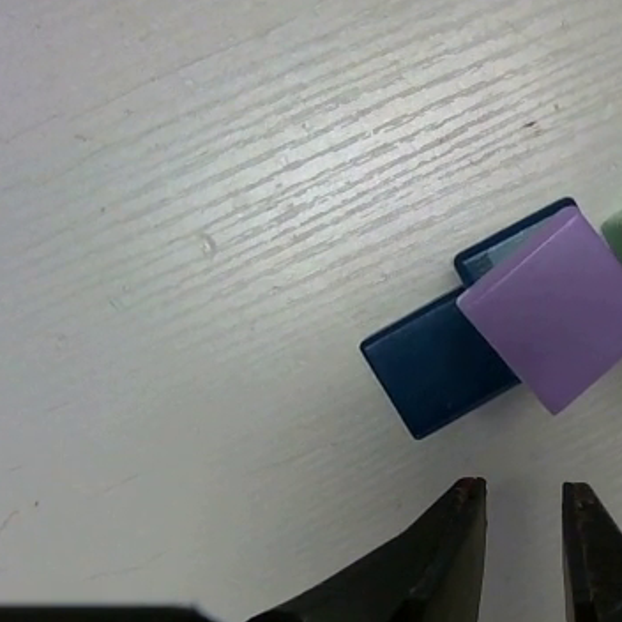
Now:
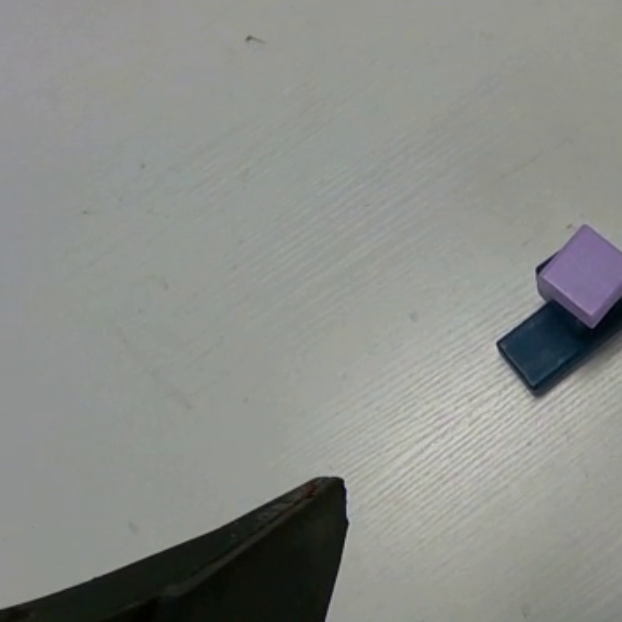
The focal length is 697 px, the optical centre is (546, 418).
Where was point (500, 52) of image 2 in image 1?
out of view
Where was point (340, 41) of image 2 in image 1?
out of view
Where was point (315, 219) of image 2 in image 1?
out of view
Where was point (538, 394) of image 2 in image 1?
[422, 433]
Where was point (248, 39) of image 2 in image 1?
out of view
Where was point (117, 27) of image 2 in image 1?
out of view
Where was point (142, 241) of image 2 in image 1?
out of view
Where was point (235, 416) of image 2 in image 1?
out of view
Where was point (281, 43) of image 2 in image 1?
out of view
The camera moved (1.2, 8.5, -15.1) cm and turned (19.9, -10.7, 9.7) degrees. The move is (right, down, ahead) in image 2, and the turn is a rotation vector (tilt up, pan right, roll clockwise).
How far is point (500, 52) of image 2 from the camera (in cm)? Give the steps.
Match in image 1: out of view, so can't triangulate
Depth by eye: about 36.3 cm
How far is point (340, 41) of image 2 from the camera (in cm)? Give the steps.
Match in image 1: out of view, so can't triangulate
Depth by eye: about 36.5 cm
